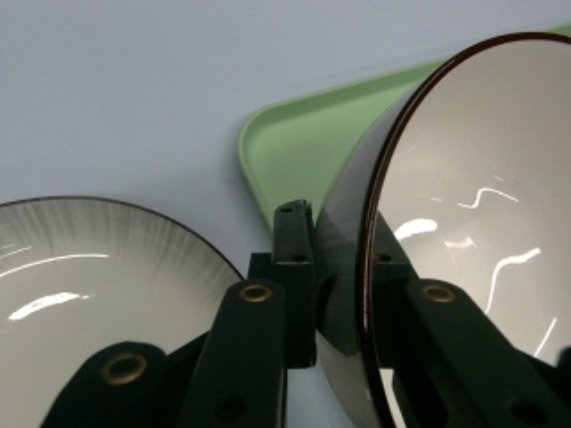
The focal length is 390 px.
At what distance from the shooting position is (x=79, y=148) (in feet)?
0.833

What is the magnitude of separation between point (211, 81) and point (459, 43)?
22.9 centimetres

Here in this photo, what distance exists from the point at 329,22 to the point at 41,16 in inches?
8.34

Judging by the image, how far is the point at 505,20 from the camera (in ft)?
1.209

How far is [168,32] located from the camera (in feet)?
0.929

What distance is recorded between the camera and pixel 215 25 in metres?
0.294

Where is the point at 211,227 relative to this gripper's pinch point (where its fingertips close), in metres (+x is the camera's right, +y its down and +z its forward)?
(-0.061, 0.007, 0.156)

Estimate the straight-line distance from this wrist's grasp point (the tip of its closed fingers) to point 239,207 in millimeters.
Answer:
170

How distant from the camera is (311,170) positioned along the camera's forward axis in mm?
289

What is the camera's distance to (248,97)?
29.4 centimetres

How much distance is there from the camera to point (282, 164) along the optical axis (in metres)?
0.285

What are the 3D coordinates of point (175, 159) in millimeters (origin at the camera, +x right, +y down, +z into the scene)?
(-77, -38, 273)

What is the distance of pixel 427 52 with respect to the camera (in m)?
0.339

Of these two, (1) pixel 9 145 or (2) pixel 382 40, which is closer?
(1) pixel 9 145

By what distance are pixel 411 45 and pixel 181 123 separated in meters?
0.211

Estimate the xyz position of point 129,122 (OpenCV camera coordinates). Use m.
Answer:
(-0.108, -0.063, 0.267)

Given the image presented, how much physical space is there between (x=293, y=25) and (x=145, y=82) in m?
0.127

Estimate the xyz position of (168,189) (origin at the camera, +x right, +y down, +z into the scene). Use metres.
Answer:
(-0.080, -0.016, 0.266)

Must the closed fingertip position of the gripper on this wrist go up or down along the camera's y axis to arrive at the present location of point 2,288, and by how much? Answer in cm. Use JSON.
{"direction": "down", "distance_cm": 3.9}

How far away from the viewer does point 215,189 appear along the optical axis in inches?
10.82

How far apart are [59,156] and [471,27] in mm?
365

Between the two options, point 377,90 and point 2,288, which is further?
point 377,90

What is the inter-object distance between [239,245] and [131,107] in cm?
12.2

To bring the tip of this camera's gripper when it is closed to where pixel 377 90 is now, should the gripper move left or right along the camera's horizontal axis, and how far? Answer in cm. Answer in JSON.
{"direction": "right", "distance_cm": 6.4}
